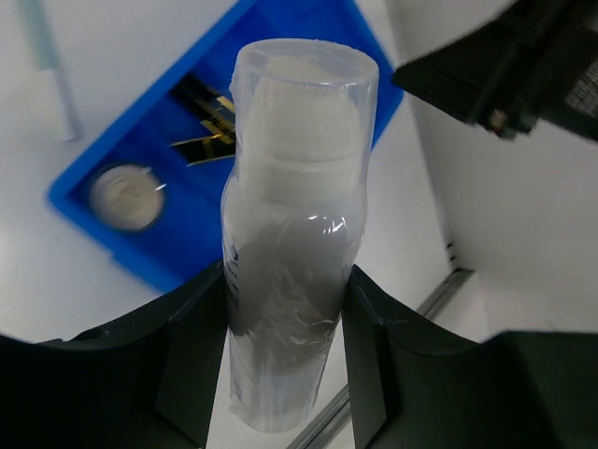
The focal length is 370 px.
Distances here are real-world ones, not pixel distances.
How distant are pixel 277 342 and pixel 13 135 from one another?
11.01 inches

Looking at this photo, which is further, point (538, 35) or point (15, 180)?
point (15, 180)

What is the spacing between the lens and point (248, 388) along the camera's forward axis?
0.499 ft

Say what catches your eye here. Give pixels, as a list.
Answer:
- clear tube (292, 215)

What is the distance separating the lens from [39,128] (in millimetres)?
287

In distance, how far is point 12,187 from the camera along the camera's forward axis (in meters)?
0.278

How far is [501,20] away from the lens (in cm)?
22.8

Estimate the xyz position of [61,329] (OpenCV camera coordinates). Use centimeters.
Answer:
(-19.8, 8.4, 30.2)

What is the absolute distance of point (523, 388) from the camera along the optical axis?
0.033 metres

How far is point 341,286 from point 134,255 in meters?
0.234

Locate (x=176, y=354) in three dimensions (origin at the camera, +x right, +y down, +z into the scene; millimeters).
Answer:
(-28, 28, 82)

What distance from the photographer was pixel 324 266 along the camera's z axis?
0.112 metres

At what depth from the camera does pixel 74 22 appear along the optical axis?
29.9 centimetres

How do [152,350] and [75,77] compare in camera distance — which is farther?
[75,77]

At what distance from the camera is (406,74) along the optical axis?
10.87 inches

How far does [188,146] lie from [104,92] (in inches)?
3.23

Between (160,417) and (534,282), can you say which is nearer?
(160,417)
